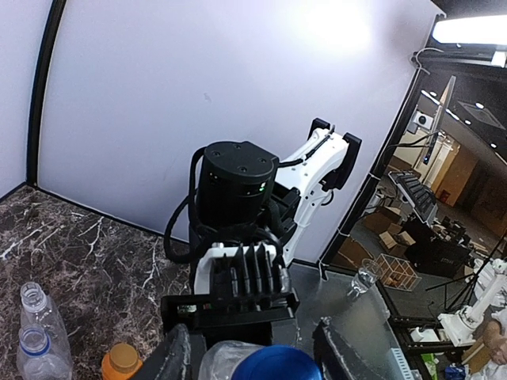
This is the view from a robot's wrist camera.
Keeping the gripper fixed, to line up with it the orange bottle near (122, 362) would have to be pushed in this view to the right.
To place the orange bottle near (122, 362) at the blue cap near (275, 362), the robot would have to move it horizontally to the right in the image.
the depth move for the blue cap near (275, 362) to reach the labelled bottle near (41, 360), relative to the camera, is farther
Since the labelled bottle near (41, 360) won't move, the orange bottle near (122, 362) must go to the left in the image to meet it.
